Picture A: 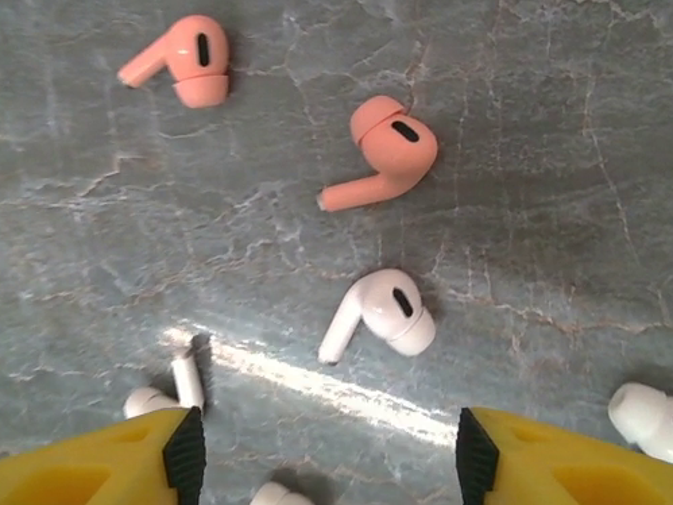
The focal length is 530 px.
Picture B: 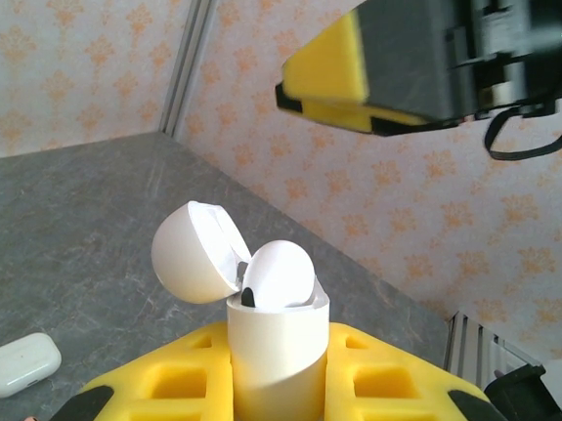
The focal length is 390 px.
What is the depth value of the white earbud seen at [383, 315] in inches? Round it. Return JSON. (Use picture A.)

{"result_in": 5}

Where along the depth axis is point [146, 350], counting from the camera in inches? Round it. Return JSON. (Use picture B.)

{"result_in": 16}

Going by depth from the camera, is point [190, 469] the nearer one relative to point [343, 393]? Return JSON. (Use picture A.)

{"result": true}

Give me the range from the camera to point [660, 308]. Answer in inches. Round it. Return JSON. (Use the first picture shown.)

{"result_in": 5}

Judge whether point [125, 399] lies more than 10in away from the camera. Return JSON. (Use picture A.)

{"result": false}

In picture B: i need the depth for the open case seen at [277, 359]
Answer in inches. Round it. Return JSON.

{"result_in": 3}

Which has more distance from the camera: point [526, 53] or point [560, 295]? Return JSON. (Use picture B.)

{"result": "point [560, 295]"}

